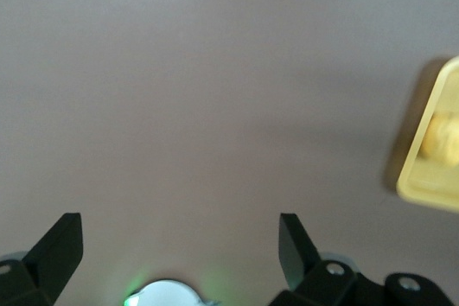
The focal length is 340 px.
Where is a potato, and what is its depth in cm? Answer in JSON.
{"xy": [448, 137], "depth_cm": 55.0}
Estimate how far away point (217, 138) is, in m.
0.63
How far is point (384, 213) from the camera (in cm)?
63.7
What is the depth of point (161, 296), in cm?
70.6
